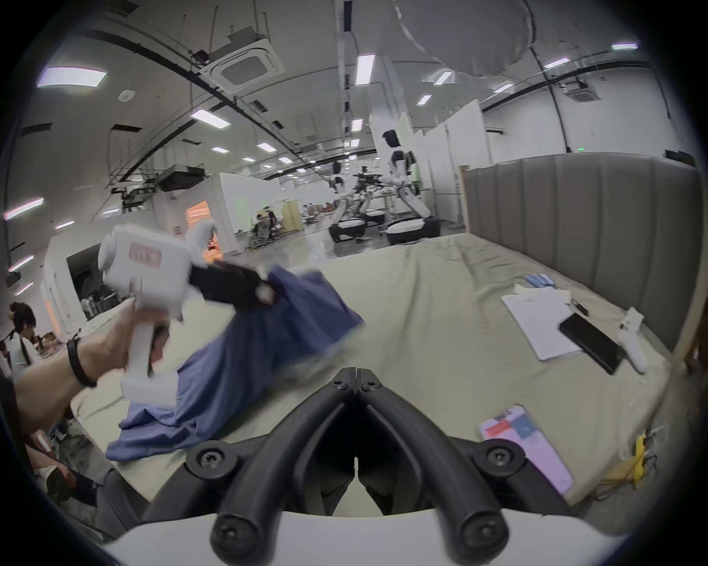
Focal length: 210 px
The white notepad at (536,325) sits 12 inches from the camera.
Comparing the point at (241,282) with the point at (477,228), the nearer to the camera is the point at (241,282).
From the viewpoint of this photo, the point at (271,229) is 279 inches away.
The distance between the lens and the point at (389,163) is 93 inches.
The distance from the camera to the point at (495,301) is 17 inches.
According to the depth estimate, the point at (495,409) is 8 inches from the camera.
